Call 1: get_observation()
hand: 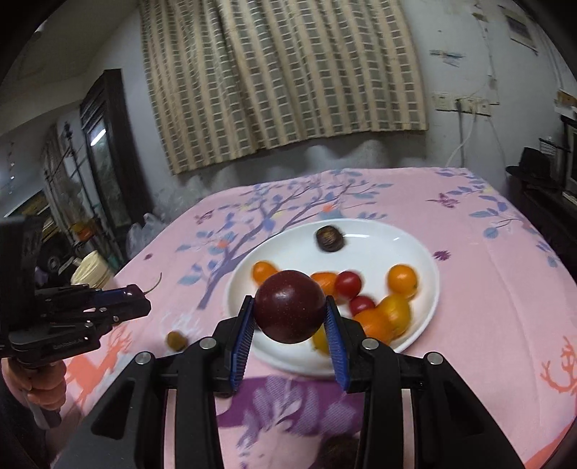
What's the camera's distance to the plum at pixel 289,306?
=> Maybe 10.2 cm.
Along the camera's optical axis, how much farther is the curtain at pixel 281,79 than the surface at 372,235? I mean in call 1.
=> Approximately 44.9 cm.
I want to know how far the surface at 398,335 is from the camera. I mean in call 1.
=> Looks like 17.1 cm.
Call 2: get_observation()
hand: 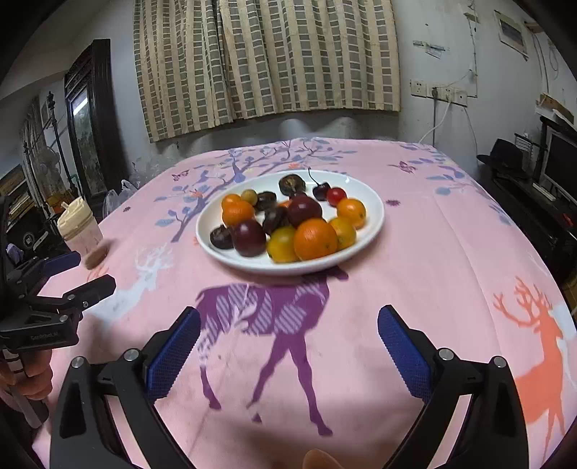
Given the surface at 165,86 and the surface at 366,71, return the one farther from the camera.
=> The surface at 165,86 lies farther out.
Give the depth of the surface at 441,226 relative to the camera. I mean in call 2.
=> Looks like 25.6 cm.
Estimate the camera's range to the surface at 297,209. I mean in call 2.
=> Maybe 22.8 cm.
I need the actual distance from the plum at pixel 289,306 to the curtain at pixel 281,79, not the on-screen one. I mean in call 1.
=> ~100.2 cm
